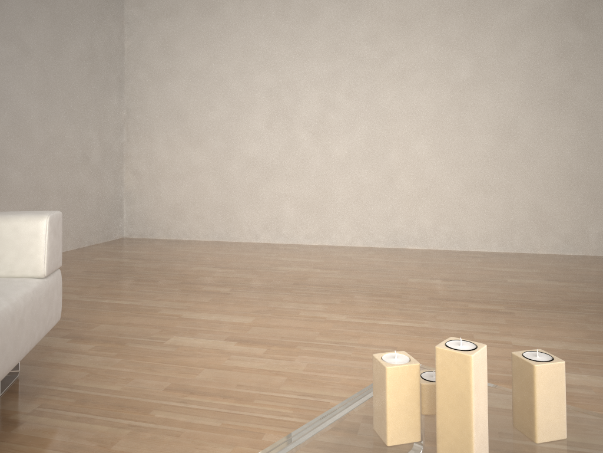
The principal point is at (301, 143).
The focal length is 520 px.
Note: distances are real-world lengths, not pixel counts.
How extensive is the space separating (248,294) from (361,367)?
45.7 inches

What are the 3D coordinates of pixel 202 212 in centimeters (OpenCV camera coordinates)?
(-95, 66, 493)

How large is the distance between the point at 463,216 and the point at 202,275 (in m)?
2.21

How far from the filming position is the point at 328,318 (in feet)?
8.05

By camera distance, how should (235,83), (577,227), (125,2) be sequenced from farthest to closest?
(125,2) → (235,83) → (577,227)

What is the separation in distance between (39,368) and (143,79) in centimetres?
363

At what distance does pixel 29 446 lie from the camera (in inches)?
53.7

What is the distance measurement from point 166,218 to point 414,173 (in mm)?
2411

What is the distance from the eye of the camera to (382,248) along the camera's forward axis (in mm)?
4443

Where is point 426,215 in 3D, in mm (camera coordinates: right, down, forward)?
(1063, 608, 4379)

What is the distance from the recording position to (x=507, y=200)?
4211 mm

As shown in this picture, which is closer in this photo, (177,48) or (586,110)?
(586,110)

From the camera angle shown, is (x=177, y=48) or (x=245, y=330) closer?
(x=245, y=330)

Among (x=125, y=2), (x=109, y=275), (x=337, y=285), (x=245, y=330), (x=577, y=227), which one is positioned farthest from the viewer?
(x=125, y=2)

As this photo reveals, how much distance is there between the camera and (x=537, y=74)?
13.7ft

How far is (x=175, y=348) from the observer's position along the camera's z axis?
2.07 metres

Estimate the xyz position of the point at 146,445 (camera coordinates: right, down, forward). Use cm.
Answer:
(-41, 80, 136)

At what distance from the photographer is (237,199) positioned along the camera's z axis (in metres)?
4.84

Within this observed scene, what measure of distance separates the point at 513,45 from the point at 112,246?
151 inches

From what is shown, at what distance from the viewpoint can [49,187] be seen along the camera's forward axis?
4186 mm

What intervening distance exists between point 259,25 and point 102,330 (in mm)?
3228

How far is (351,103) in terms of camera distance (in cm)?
458

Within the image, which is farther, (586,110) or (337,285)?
(586,110)
